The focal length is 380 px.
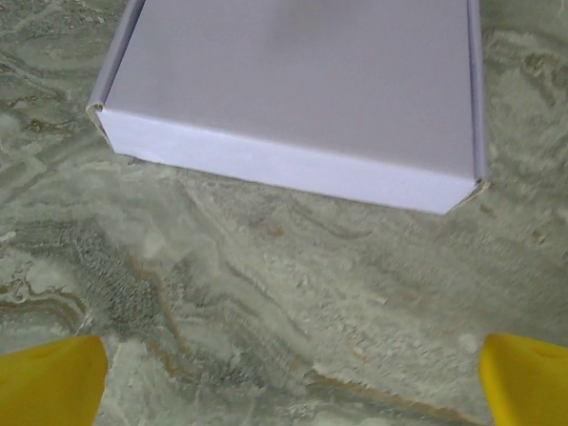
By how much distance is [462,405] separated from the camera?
0.19m

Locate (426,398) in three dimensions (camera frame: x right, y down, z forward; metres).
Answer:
(0.073, 0.095, 0.188)

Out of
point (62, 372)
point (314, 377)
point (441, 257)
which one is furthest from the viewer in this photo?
point (441, 257)

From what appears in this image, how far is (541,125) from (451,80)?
3.98 inches

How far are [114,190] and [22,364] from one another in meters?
0.15

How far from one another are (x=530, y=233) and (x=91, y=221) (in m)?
0.26

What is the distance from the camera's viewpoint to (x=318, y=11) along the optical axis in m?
0.21

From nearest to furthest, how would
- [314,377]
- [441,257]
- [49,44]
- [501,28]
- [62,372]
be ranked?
1. [62,372]
2. [314,377]
3. [441,257]
4. [49,44]
5. [501,28]

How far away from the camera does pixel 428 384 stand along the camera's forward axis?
19.0 centimetres

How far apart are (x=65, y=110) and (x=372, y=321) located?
0.21 m

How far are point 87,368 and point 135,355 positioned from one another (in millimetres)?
102

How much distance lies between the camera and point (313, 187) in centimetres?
21.6

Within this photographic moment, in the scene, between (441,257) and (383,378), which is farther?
(441,257)

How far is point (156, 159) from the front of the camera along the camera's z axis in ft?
0.70

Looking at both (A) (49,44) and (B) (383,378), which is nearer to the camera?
(B) (383,378)

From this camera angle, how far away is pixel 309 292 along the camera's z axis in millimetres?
200

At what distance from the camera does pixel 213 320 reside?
0.621ft

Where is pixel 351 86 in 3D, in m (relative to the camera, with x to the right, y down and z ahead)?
(0.036, -0.068, 0.201)

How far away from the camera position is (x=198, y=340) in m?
0.18

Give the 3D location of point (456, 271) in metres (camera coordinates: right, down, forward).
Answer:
(0.100, 0.034, 0.214)

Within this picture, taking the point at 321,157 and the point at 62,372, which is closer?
the point at 62,372

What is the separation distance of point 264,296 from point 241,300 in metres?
0.01

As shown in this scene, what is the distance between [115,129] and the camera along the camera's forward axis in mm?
192
